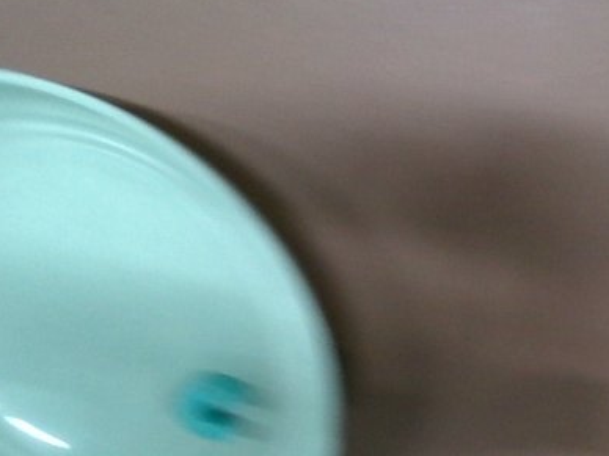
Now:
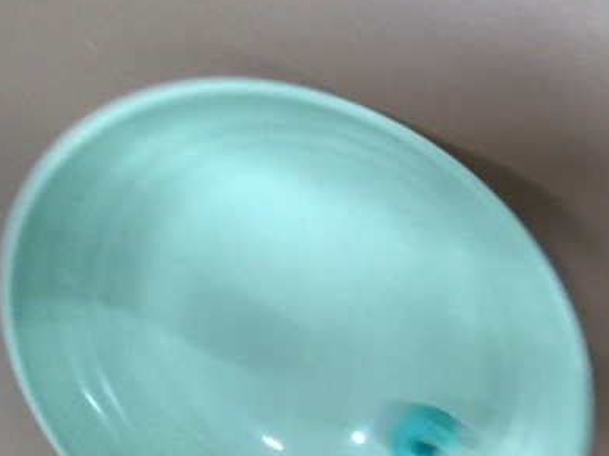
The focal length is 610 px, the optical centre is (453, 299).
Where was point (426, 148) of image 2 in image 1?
[96, 106]
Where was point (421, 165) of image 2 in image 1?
[114, 128]
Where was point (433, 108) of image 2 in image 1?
[129, 79]
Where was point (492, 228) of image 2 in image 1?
[194, 176]
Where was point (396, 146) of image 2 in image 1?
[83, 114]
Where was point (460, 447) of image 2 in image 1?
[255, 409]
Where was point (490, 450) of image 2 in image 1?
[279, 405]
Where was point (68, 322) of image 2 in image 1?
out of view
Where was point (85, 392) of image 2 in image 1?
out of view
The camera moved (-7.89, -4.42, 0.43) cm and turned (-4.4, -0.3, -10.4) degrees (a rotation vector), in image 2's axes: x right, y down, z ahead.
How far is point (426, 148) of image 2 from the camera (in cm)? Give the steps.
Match in image 1: (96, 106)
Lens distortion: small
Without the rotation = (96, 106) rotated by (4.4, 0.3, 10.4) degrees = (135, -10)
Shift in x = 135 - 426 = -291 px
Pixels from centre = 135 - 453 = -318 px
Depth = (focal length · move right - pixels from centre · move ahead) / shift = (610 · (-7.89) - (-318) · 0.43) / (-291) = (-4812.9 - (-136.74)) / (-291) = -4676.16 / (-291) = 16.1 cm
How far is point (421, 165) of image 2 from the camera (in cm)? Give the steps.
Match in image 1: (114, 128)
Lens distortion: small
Without the rotation = (114, 128) rotated by (4.4, 0.3, 10.4) degrees = (150, 17)
Shift in x = 150 - 421 = -271 px
Pixels from centre = 150 - 453 = -303 px
Depth = (focal length · move right - pixels from centre · move ahead) / shift = (610 · (-7.89) - (-303) · 0.43) / (-271) = (-4812.9 - (-130.29)) / (-271) = -4682.61 / (-271) = 17.3 cm
